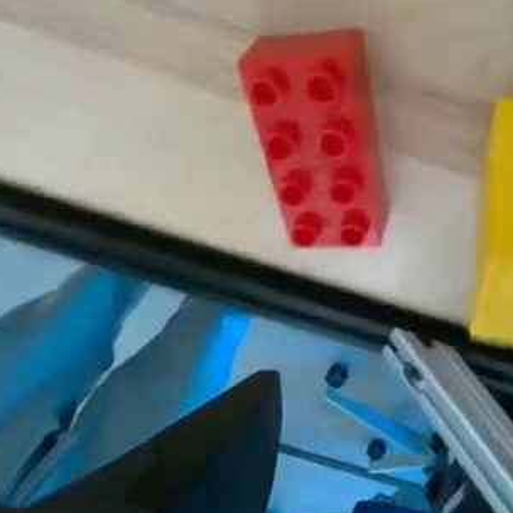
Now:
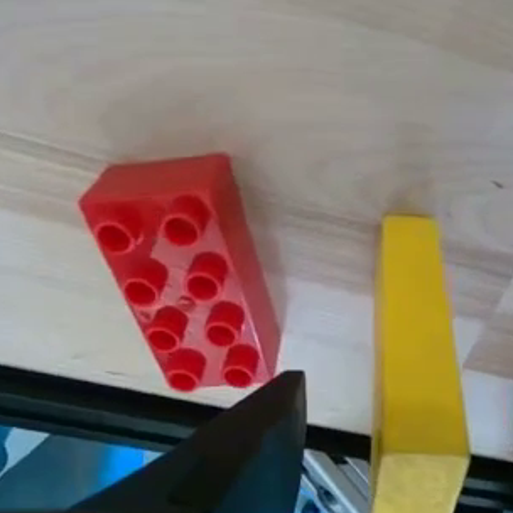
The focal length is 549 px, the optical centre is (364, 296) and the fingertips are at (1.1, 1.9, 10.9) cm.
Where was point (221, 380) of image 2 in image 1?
[337, 238]
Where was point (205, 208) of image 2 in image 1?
[342, 73]
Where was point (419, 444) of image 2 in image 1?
out of view
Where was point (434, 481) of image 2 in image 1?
out of view
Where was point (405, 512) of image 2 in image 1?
[499, 318]
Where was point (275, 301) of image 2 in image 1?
[388, 175]
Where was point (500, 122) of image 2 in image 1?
out of view
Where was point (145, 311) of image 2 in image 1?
[282, 165]
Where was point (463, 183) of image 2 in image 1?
out of view
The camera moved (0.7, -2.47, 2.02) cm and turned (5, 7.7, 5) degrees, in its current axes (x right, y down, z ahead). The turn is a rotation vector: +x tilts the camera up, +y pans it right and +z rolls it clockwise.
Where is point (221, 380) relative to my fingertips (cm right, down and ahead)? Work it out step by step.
Same point in image 1: (337, 238)
Lens distortion: small
With the camera's turn undone = (337, 238) rotated by (-5, -7.7, -5) degrees = (260, 291)
Disparity in y = 291 - 380 = -89 px
Pixels from centre = 291 - 296 = -5 px
Depth = (focal length · move down - pixels from centre · move ahead) / disparity = (549 · (-2.47) - (-5) · 2.02) / (-89) = (-1356.03 - (-10.1)) / (-89) = -1345.93 / (-89) = 15.1 cm
Right of the camera = (x - centre x) · depth / focal length = (221 - 364) · 15.1 / 549 = -3.9 cm
Down from the camera = (y - centre y) · depth / focal length = (380 - 296) · 15.1 / 549 = 2.3 cm
From the fingertips = (right, down, depth) - fingertips = (-3.9, 2.3, 15.1) - (1.1, 1.9, 10.9) = (-5.0, 0.4, 4.2) cm
Between the fingers? no
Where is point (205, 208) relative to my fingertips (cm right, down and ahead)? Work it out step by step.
Same point in image 1: (342, 73)
Lens distortion: small
With the camera's turn undone = (342, 73) rotated by (-5, -7.7, -5) degrees = (252, 130)
Disparity in y = 130 - 208 = -78 px
Pixels from centre = 130 - 296 = -166 px
Depth = (focal length · move down - pixels from centre · move ahead) / disparity = (549 · (-2.47) - (-166) · 2.02) / (-78) = (-1356.03 - (-335.32)) / (-78) = -1020.71 / (-78) = 13.1 cm
Right of the camera = (x - centre x) · depth / focal length = (205 - 364) · 13.1 / 549 = -3.8 cm
Down from the camera = (y - centre y) · depth / focal length = (208 - 296) · 13.1 / 549 = -2.1 cm
From the fingertips = (right, down, depth) - fingertips = (-3.8, -2.1, 13.1) - (1.1, 1.9, 10.9) = (-4.9, -4.0, 2.2) cm
Between the fingers? no
